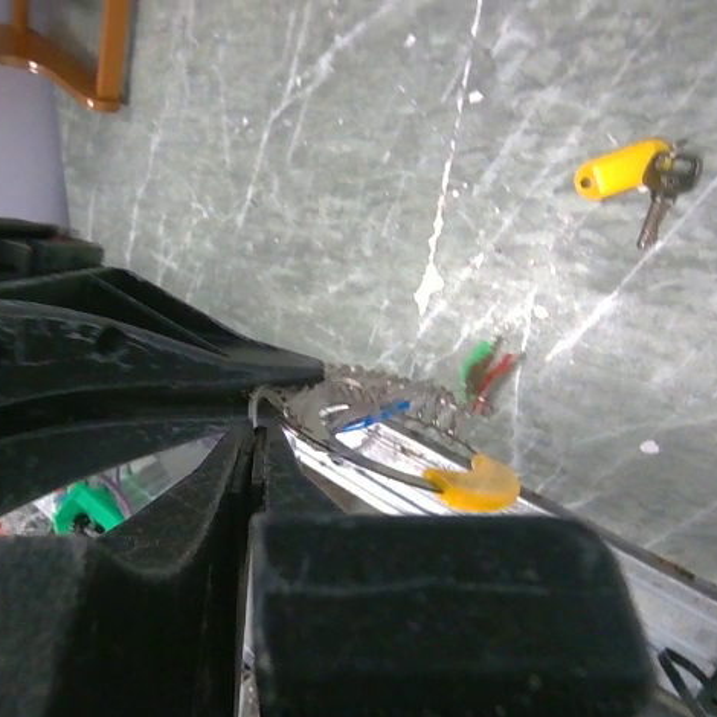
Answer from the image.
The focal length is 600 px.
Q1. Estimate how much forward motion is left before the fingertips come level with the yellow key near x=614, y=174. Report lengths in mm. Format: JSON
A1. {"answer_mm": 210}

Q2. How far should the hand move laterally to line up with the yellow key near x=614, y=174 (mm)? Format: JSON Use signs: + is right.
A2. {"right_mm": 188}

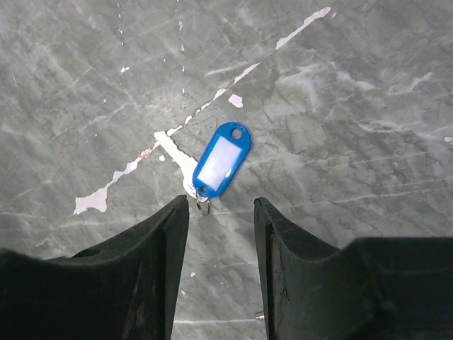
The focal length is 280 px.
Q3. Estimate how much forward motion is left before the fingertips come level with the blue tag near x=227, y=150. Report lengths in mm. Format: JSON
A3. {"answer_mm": 28}

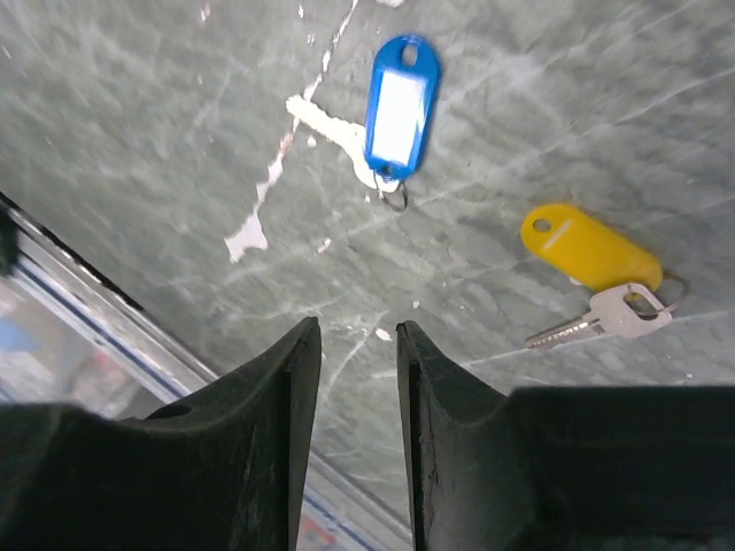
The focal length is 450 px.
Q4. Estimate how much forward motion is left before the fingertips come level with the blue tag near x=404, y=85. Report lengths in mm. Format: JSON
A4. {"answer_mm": 58}

